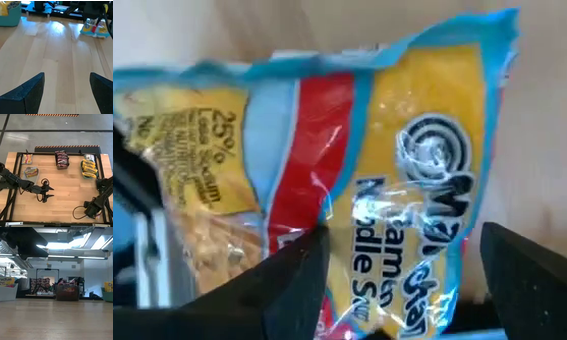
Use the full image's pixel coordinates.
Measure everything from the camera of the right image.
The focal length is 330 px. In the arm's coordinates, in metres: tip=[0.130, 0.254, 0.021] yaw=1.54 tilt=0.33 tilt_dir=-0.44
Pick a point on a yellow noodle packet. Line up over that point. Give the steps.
Yellow noodle packet: at (353, 193)
Where the gripper would land: (406, 239)
Gap right in the image ≈ -0.015 m
Gap up in the image ≈ 0.024 m
Image right, in the arm's axes = (cos(yaw), sin(yaw)) = (cos(1.54), sin(1.54)) = (0.031, 1.000)
Image up, in the arm's axes = (-sin(yaw), cos(yaw)) = (-1.000, 0.031)
Move = gap right · image right + gap up · image up = -0.015 · (0.031, 1.000) + 0.024 · (-1.000, 0.031) = (-0.024, -0.014) m
Target = tip + move = (0.130, 0.254) + (-0.024, -0.014) = (0.106, 0.240) m
Length of the move = √((-0.024)² + (-0.014)²) = 0.028 m
Lined up before the move (within 0.02 m)? 0.028 ≥ 0.02, so no
